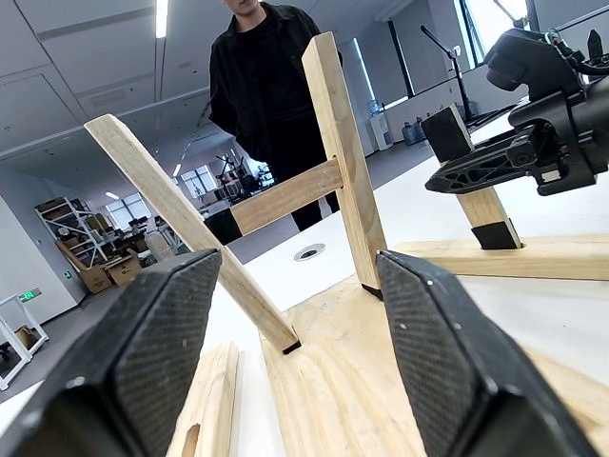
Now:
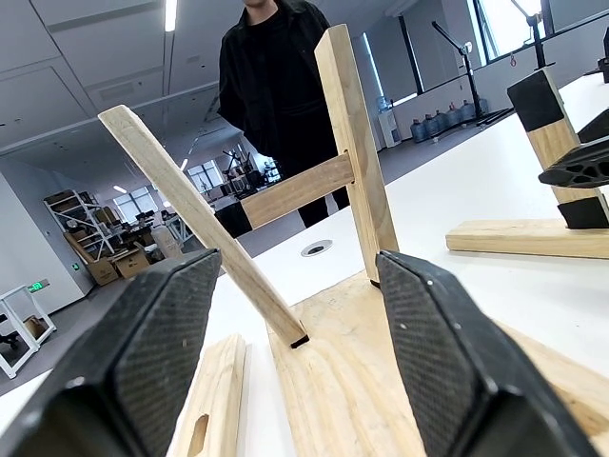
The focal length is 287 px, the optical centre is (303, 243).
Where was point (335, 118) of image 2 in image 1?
[323, 124]
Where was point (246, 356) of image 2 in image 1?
[239, 363]
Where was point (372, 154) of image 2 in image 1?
[360, 160]
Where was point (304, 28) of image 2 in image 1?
[292, 34]
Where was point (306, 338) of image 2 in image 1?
[298, 344]
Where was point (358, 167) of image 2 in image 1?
[346, 172]
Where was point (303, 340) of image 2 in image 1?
[295, 346]
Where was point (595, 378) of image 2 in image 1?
[580, 378]
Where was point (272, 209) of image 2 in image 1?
[262, 215]
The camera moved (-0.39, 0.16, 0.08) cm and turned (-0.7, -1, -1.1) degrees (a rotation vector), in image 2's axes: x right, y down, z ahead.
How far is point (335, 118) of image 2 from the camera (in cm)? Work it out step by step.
Same point in image 1: (323, 124)
Lens distortion: small
Corrected for the turn = (323, 124) rotated by (0.7, 1, 1.1) degrees = (330, 120)
Disparity in x = 330 - 335 = -5 px, too small to triangulate
Depth ≈ 24.3 cm
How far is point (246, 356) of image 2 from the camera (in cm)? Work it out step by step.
Same point in image 1: (239, 363)
Lens distortion: small
Corrected for the turn = (239, 363) rotated by (0.7, 1, 1.1) degrees = (242, 357)
Disparity in x = 242 - 246 = -4 px, too small to triangulate
Depth ≈ 27.8 cm
